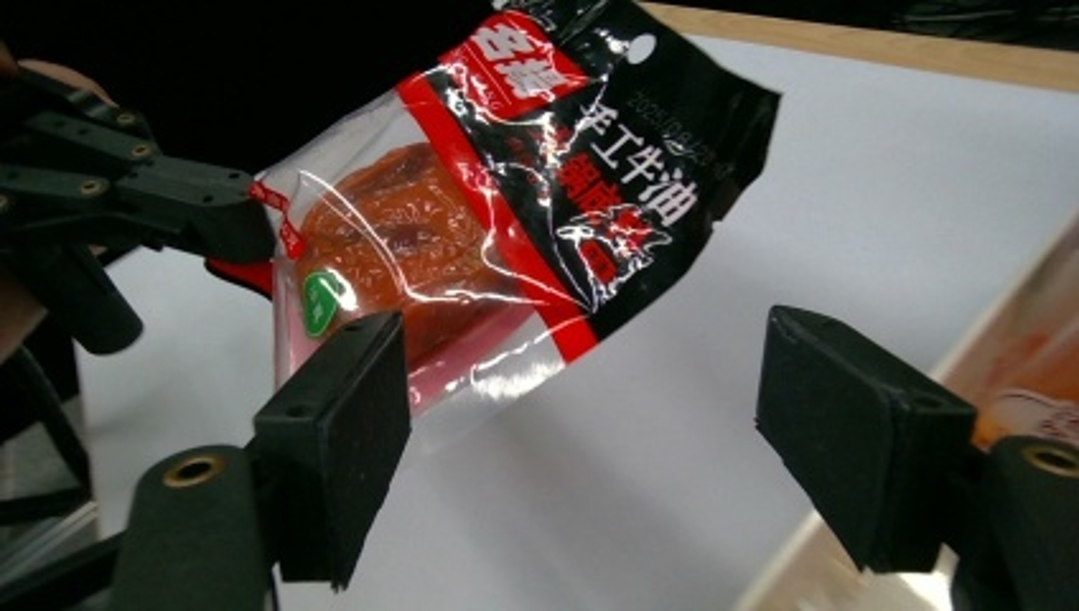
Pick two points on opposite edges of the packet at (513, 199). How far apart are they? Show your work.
Actual size ≈ 13.4 cm
Endpoints: (276, 368), (710, 61)
Size in pixels = sqrt((710 - 276)^2 + (368 - 61)^2) = 532 px
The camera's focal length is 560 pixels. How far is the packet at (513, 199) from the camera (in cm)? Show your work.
Distance from the camera = focal length * actual size / size in pixels = 560 * 13.4 / 532 = 14.1 cm
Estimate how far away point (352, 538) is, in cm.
7.1
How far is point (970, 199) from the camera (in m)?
0.257
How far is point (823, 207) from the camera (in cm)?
28.1
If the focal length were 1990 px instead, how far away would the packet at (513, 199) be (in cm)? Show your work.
Distance from the camera = focal length * actual size / size in pixels = 1990 * 13.4 / 532 = 50.1 cm
